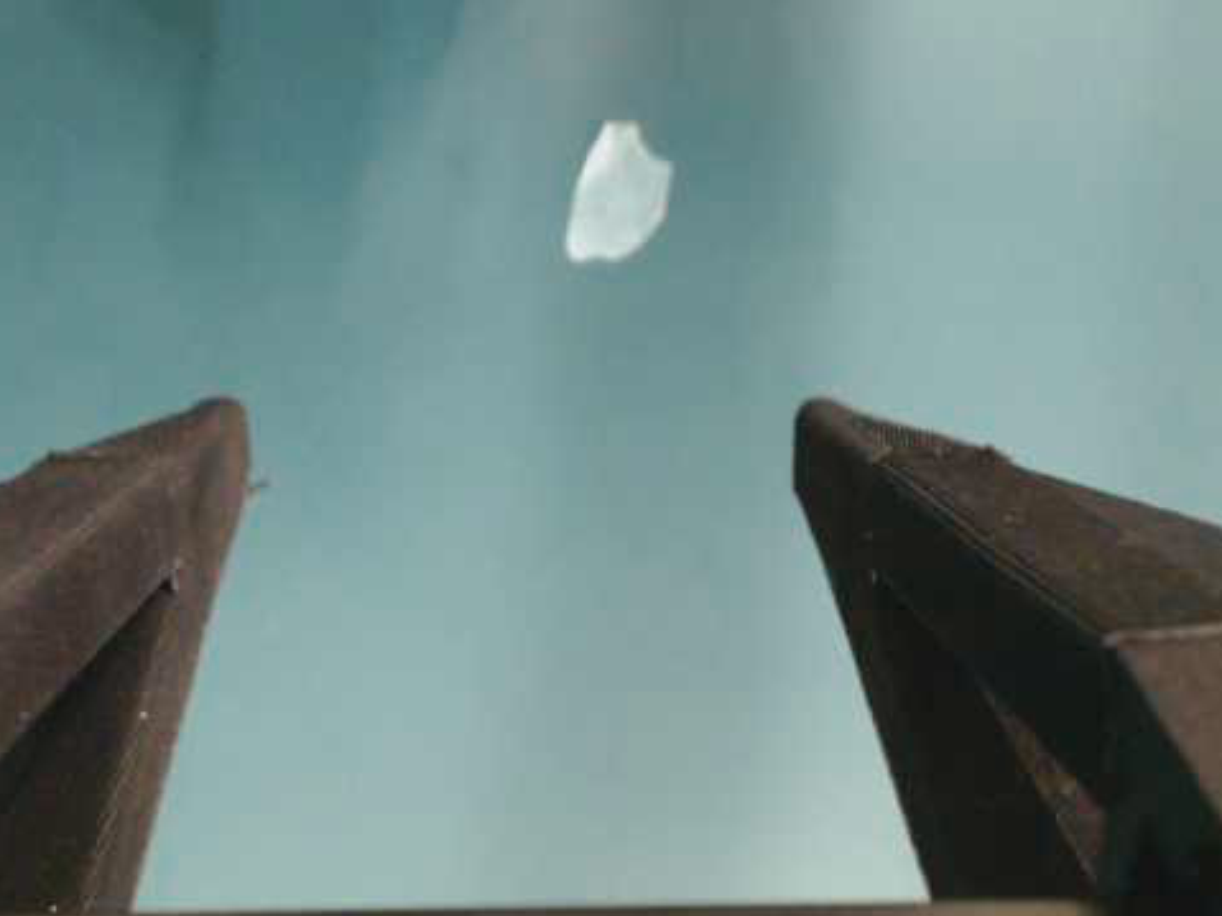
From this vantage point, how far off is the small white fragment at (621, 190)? Looks like 0.209 m.
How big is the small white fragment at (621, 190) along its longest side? Estimated 0.018 m.
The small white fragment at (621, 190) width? Close to 0.012 m.
